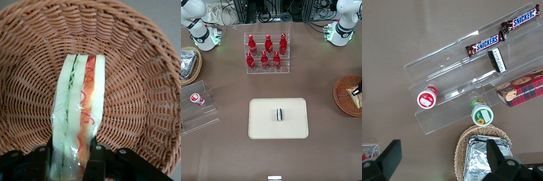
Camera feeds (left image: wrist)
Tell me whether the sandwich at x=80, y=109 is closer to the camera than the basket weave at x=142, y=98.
yes

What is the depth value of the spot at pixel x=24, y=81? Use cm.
around 21.0 cm

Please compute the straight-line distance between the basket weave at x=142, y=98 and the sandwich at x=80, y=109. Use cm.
around 11.2 cm

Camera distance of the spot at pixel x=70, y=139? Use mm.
around 129 mm

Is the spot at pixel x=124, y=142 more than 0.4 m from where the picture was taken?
no

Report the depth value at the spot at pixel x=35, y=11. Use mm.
around 161 mm

